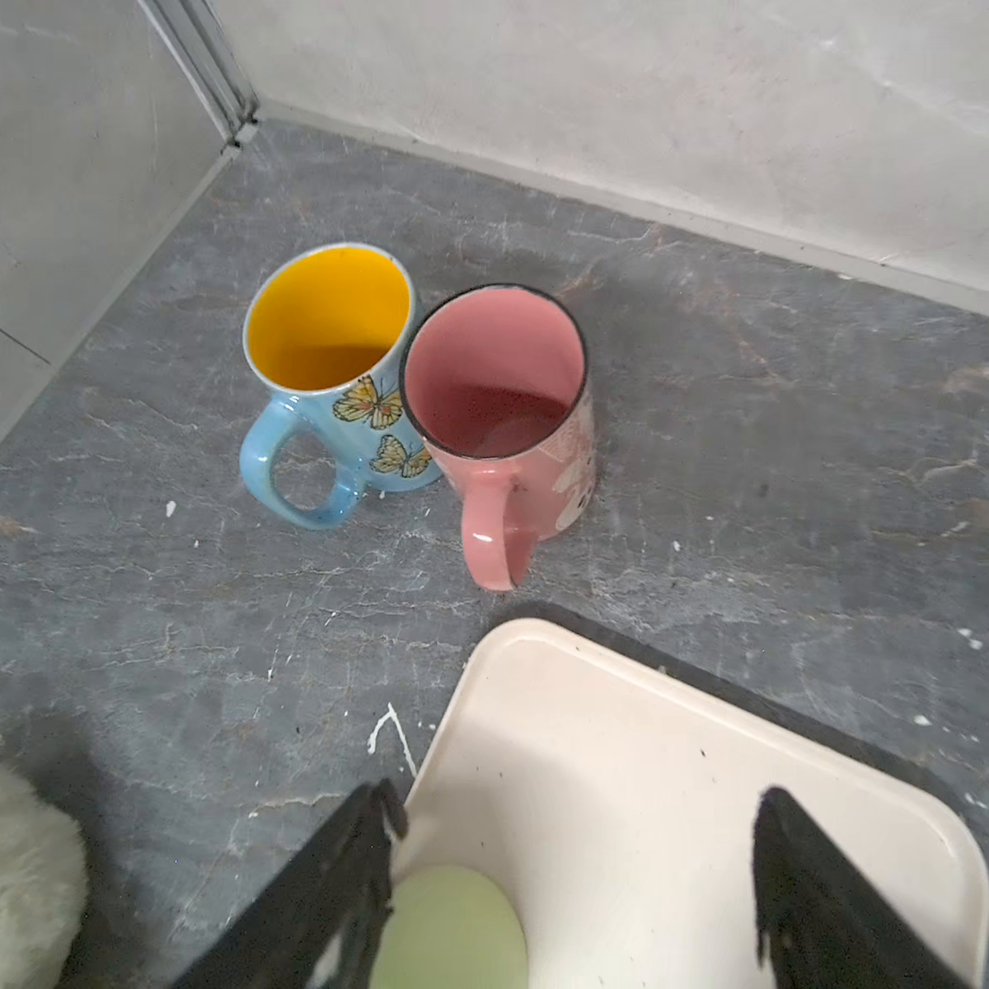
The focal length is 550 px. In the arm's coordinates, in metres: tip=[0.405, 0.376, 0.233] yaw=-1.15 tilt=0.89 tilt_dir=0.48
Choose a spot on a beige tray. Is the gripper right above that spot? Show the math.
Beige tray: pixel (594, 780)
Spot straight below the gripper: (594, 778)
Gap right in the picture ≈ 0.000 m
Gap up in the picture ≈ -0.002 m
Picture right, in the arm's axes = (cos(yaw), sin(yaw)) = (cos(-1.15), sin(-1.15)) = (0.408, -0.913)
Picture up, in the arm's axes = (-sin(yaw), cos(yaw)) = (0.913, 0.408)
Move = gap right × picture right + gap up × picture up = 0.000 × (0.408, -0.913) + (-0.002) × (0.913, 0.408) = (-0.002, -0.001) m
Target = tip + move = (0.405, 0.376) + (-0.002, -0.001) = (0.403, 0.375) m
Distance to move = √((-0.002)² + (-0.001)²) = 0.002 m
Lined up (within 0.02 m)? 0.002 < 0.02, so yes
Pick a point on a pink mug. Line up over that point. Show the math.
Pink mug: pixel (495, 355)
Spot straight below the gripper: (594, 778)
Gap right in the picture ≈ -0.046 m
Gap up in the picture ≈ 0.191 m
Picture right, in the arm's axes = (cos(yaw), sin(yaw)) = (cos(-1.15), sin(-1.15)) = (0.408, -0.913)
Picture up, in the arm's axes = (-sin(yaw), cos(yaw)) = (0.913, 0.408)
Move = gap right × picture right + gap up × picture up = -0.046 × (0.408, -0.913) + 0.191 × (0.913, 0.408) = (0.156, 0.120) m
Target = tip + move = (0.405, 0.376) + (0.156, 0.120) = (0.561, 0.496) m
Distance to move = √(0.156² + 0.120²) = 0.197 m
Lined up before moving (within 0.02 m)? 0.197 ≥ 0.02, so no
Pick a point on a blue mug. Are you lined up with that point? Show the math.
Blue mug: pixel (330, 317)
Spot straight below the gripper: (594, 778)
Gap right in the picture ≈ -0.139 m
Gap up in the picture ≈ 0.219 m
Picture right, in the arm's axes = (cos(yaw), sin(yaw)) = (cos(-1.15), sin(-1.15)) = (0.408, -0.913)
Picture up, in the arm's axes = (-sin(yaw), cos(yaw)) = (0.913, 0.408)
Move = gap right × picture right + gap up × picture up = -0.139 × (0.408, -0.913) + 0.219 × (0.913, 0.408) = (0.143, 0.216) m
Target = tip + move = (0.405, 0.376) + (0.143, 0.216) = (0.548, 0.592) m
Distance to move = √(0.143² + 0.216²) = 0.259 m
Lined up (within 0.02 m)? 0.259 ≥ 0.02, so no
